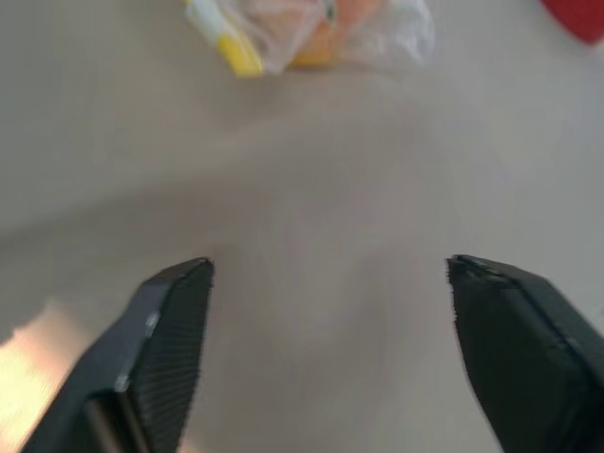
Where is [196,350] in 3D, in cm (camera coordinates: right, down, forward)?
(-2.3, 2.7, 8.2)

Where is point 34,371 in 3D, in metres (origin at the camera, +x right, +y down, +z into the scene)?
(-0.069, 0.037, 0.095)

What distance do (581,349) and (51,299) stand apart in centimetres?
12.0

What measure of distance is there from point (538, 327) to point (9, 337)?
0.12m

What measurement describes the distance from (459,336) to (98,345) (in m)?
0.08

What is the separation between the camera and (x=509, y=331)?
0.07m

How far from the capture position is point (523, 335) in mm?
67

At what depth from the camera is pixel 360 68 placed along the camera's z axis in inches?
8.26

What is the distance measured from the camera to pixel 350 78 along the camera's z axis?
202 millimetres

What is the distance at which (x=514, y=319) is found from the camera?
70mm

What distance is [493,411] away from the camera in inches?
2.94

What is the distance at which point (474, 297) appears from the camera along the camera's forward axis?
85mm

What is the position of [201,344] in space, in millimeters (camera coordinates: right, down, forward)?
(-23, 27, 86)

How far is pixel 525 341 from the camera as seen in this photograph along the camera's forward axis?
0.220ft

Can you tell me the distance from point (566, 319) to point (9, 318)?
0.13 meters

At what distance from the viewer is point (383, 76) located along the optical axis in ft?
0.71
